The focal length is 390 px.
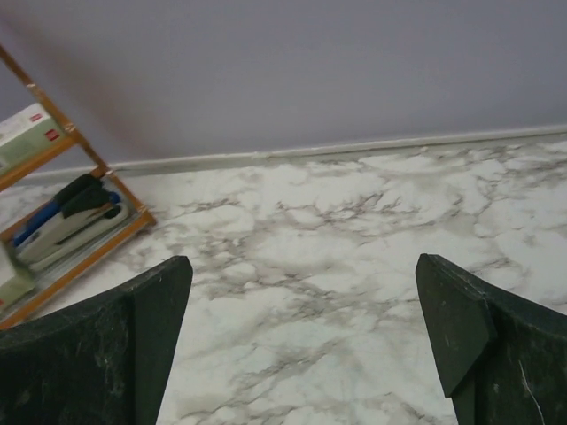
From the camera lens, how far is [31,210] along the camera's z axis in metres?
0.686

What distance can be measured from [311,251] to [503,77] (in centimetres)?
33.7

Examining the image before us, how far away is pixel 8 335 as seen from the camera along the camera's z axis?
8.2 cm

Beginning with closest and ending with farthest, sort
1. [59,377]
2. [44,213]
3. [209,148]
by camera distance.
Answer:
[59,377], [44,213], [209,148]

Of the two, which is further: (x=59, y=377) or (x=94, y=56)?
(x=94, y=56)

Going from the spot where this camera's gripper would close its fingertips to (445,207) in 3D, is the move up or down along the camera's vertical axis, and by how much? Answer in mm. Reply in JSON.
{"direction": "up", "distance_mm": 26}

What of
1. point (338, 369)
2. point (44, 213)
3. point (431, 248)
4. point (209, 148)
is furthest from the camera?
point (209, 148)

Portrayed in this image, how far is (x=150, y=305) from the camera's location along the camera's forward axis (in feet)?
0.381

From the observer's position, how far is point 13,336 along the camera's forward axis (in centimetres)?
7.9

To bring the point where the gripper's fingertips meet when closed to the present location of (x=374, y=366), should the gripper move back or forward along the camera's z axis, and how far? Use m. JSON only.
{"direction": "forward", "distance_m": 0.235}

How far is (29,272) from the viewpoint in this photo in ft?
1.877

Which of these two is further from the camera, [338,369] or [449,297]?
[338,369]

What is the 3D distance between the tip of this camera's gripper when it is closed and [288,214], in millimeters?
392

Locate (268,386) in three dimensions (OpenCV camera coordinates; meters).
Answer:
(-0.014, 0.182, 0.403)

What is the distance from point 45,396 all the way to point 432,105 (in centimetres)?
54.7

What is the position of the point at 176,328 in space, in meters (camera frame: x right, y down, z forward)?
(-0.037, 0.041, 0.138)

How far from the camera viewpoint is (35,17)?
50.7 centimetres

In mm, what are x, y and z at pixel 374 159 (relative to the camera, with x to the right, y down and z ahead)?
(136, -78, 562)

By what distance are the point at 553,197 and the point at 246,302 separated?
399mm

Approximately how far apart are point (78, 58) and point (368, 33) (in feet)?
1.285

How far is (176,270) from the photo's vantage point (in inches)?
5.41

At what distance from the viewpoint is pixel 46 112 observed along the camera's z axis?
50.6 centimetres

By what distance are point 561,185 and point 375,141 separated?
0.259 metres

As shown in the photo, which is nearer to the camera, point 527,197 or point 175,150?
point 527,197

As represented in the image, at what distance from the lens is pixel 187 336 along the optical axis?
466 millimetres

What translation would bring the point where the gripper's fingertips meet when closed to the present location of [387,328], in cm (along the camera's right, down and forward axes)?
(10.4, 10.5, 25.5)

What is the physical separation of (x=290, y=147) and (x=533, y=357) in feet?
1.885
